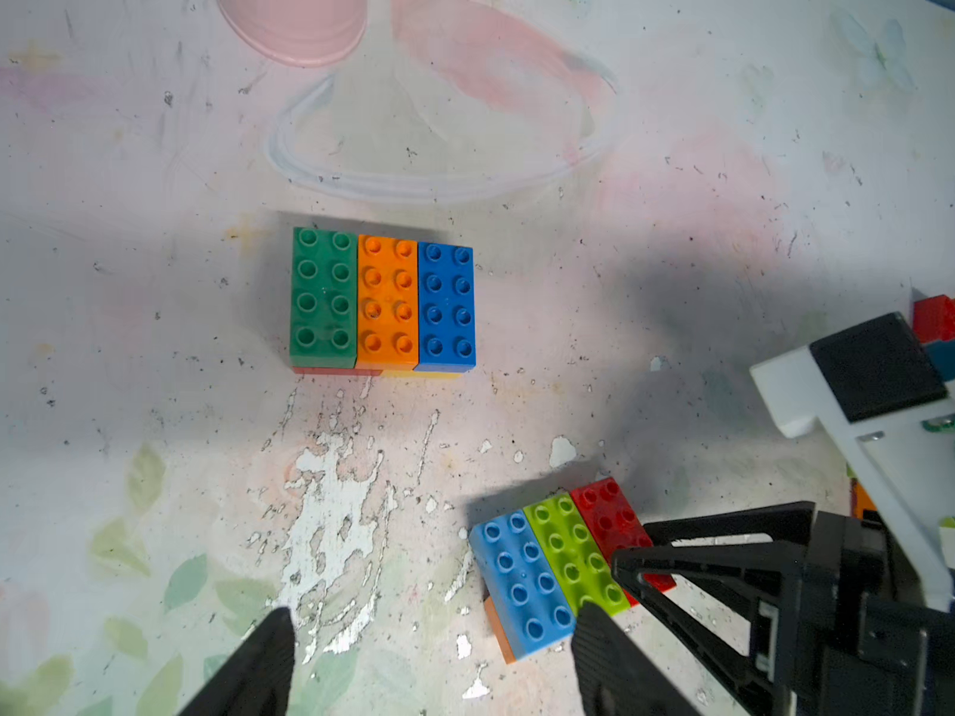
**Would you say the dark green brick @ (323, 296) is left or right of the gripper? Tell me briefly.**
Should be left.

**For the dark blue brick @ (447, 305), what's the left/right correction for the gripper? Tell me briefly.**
About 0.7 centimetres to the right, I think.

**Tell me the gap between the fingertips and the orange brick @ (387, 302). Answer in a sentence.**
The gap is 14.8 centimetres.

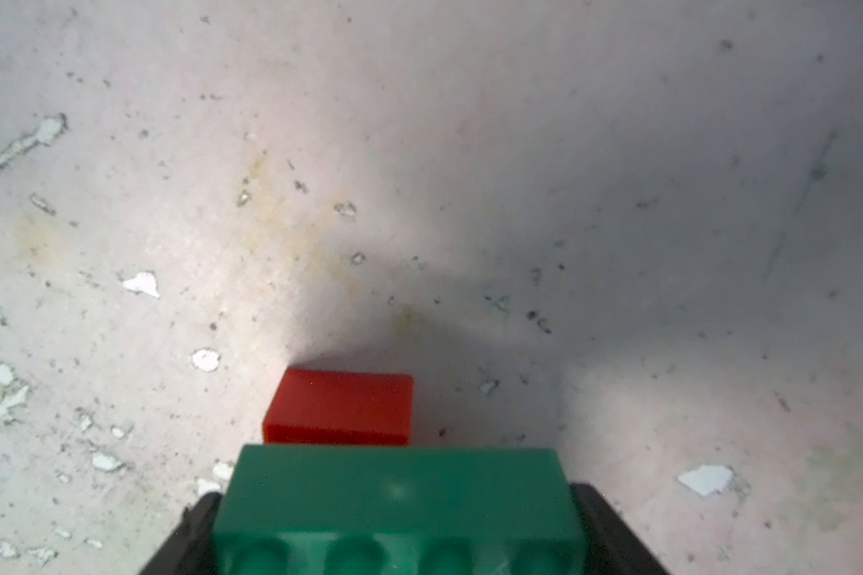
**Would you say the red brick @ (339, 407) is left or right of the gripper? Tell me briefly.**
Should be left.

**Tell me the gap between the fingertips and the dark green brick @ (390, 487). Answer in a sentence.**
The gap is 1.5 centimetres.

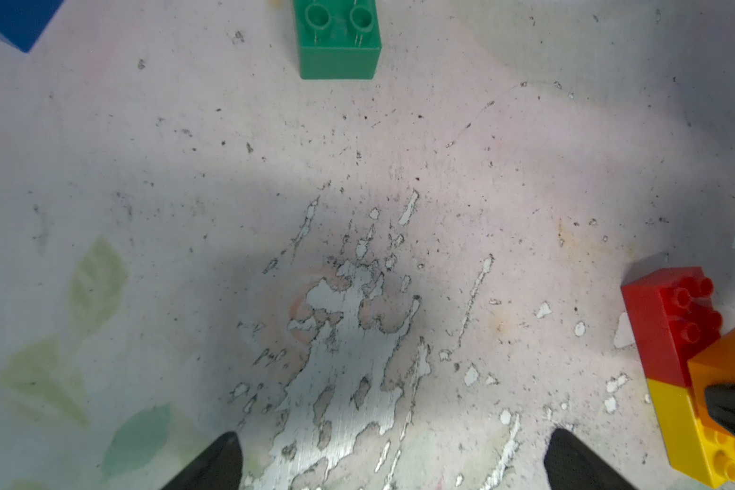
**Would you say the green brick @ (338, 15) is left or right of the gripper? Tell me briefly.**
Should be left.

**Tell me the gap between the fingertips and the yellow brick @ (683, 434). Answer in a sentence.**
The gap is 15.7 centimetres.

